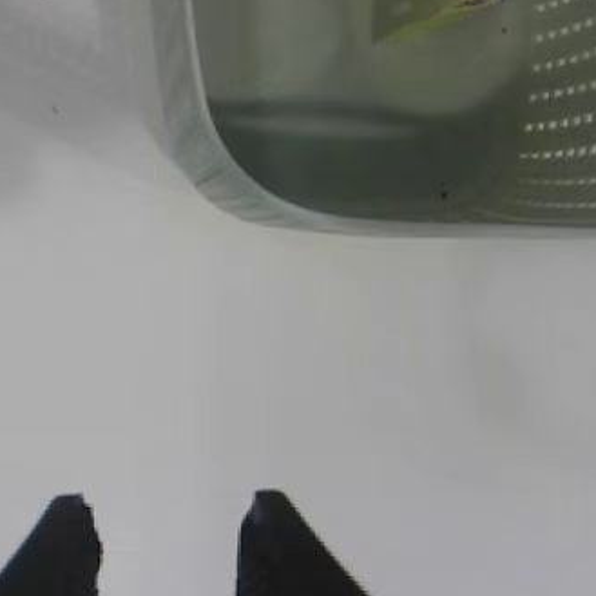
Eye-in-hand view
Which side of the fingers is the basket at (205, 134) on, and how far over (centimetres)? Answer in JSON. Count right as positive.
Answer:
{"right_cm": 1.2}
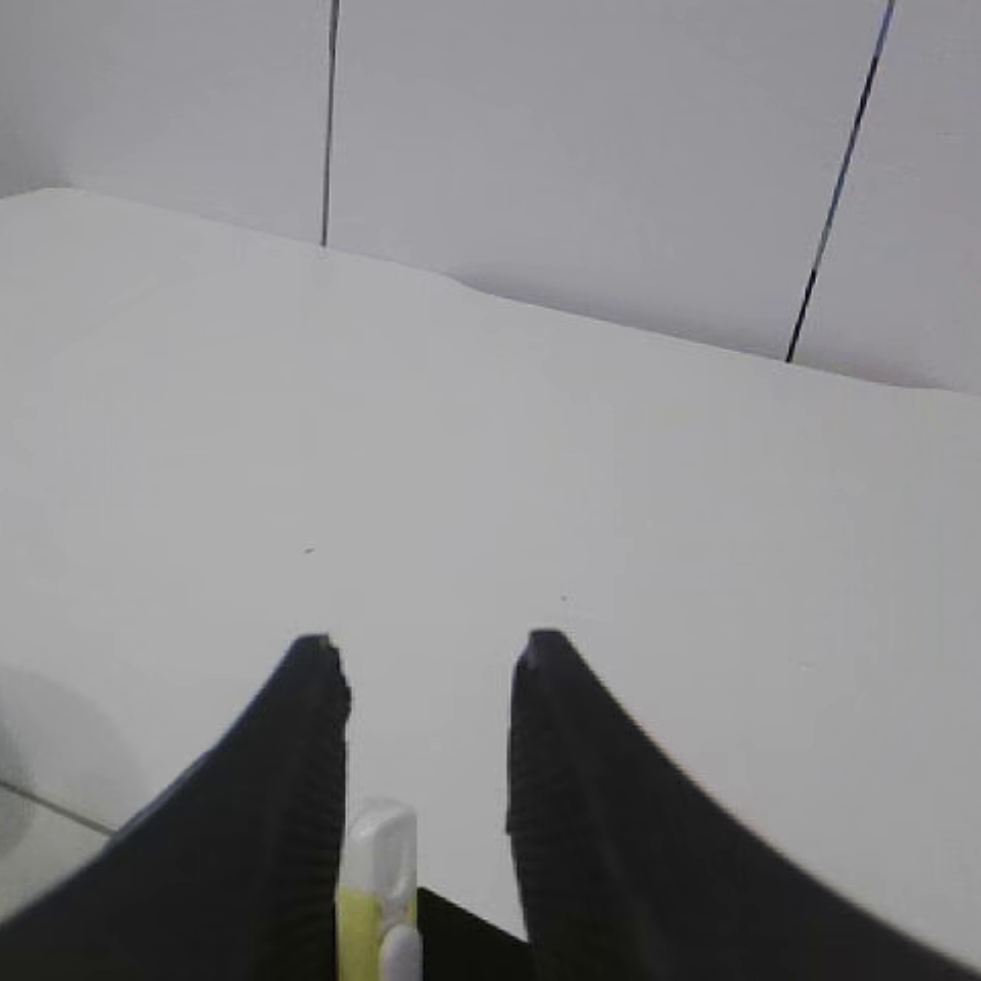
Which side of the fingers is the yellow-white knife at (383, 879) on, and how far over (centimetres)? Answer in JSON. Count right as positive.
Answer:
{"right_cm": -0.7}
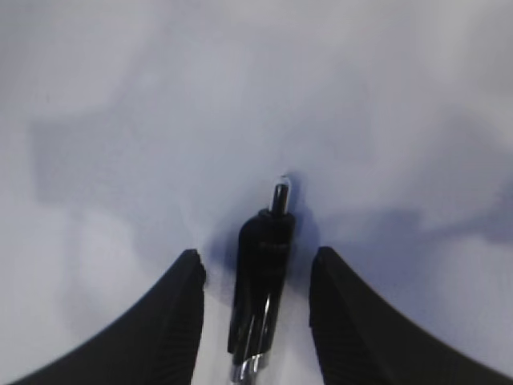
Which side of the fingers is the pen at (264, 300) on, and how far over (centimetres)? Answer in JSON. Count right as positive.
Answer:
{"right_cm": 0.3}
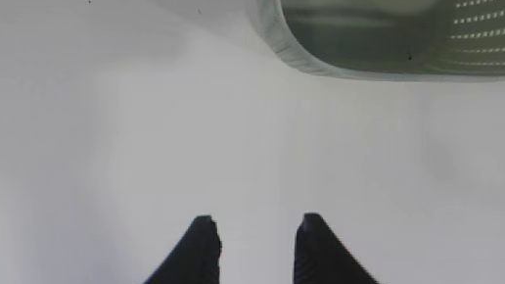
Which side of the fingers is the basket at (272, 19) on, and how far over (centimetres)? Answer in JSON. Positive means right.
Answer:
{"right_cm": 1.1}
